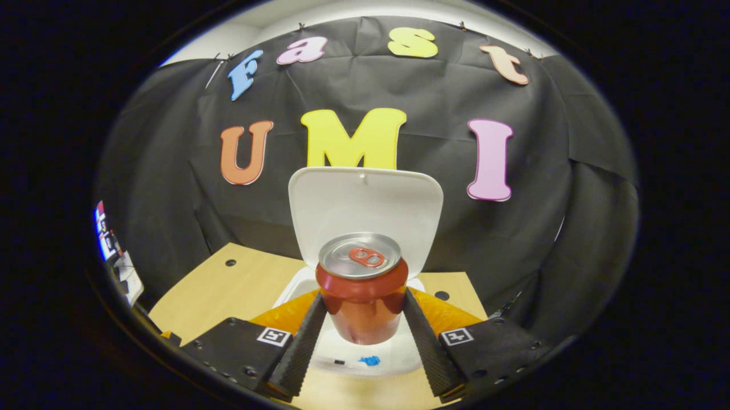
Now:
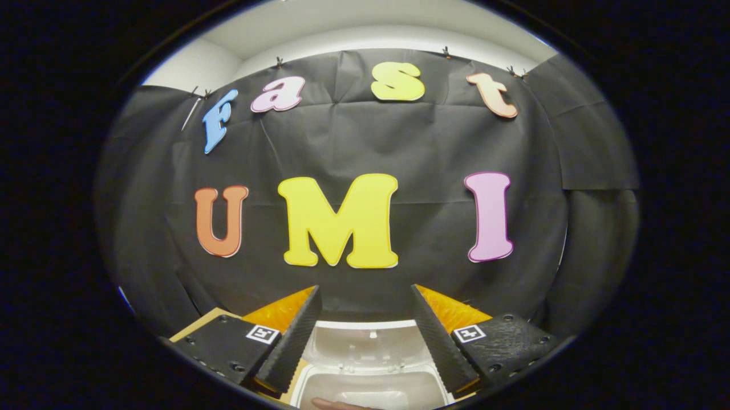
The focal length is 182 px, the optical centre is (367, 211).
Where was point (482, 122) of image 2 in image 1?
[492, 82]
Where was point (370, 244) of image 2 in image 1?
[378, 165]
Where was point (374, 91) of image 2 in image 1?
[390, 48]
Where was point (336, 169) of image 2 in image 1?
[353, 104]
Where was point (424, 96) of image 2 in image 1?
[436, 55]
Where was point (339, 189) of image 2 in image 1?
[354, 119]
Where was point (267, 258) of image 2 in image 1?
[285, 180]
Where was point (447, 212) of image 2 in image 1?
[450, 147]
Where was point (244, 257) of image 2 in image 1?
[264, 181]
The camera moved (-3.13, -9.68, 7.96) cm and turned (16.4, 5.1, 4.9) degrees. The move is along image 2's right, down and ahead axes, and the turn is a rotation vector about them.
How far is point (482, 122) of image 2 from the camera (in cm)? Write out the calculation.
Match in image 1: (492, 82)
Lens distortion: too large to triangulate
Depth ≈ 46.0 cm
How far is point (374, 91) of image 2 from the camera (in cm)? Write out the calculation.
Match in image 1: (390, 48)
Lens distortion: too large to triangulate
Depth ≈ 50.2 cm
